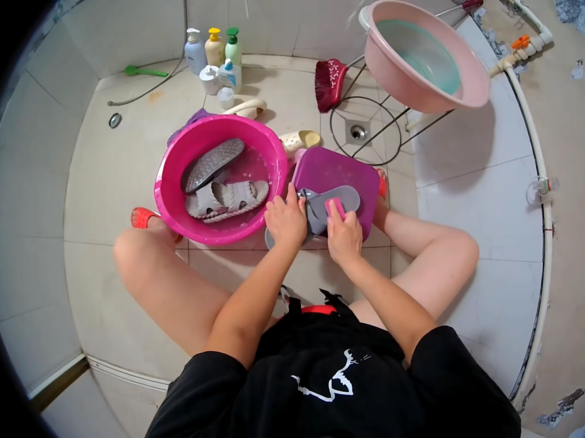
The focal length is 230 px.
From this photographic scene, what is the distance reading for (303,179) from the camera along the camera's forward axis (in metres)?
0.579

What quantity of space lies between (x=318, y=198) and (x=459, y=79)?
552 millimetres

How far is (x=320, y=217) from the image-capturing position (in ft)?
1.765

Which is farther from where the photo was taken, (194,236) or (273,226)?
(194,236)

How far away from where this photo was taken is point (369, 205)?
1.925 feet

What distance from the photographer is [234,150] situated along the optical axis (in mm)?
734

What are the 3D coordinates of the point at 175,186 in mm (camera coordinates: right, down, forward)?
(-386, -104, 659)

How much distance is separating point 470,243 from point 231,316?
54.5 cm

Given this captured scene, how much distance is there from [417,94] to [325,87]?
2.035 ft

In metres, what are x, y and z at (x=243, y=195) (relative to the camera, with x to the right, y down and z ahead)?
(-0.160, -0.075, 0.720)

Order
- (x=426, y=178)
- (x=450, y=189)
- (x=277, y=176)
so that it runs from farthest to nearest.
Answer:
(x=426, y=178) > (x=450, y=189) > (x=277, y=176)

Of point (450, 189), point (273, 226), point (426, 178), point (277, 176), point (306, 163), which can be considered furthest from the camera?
point (426, 178)

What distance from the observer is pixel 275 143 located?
2.109 feet

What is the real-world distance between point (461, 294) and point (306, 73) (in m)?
1.163

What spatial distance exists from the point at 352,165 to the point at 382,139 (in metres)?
0.476

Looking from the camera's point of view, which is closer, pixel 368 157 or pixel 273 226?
pixel 273 226

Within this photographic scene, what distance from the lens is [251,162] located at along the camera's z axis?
76.2 centimetres

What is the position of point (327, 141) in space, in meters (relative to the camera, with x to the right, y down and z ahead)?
(0.142, -0.325, 0.894)

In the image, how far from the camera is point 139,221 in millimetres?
697

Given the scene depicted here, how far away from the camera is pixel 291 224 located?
493 millimetres

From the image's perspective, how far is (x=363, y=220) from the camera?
0.580 metres

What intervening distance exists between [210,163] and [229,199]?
15.2 cm
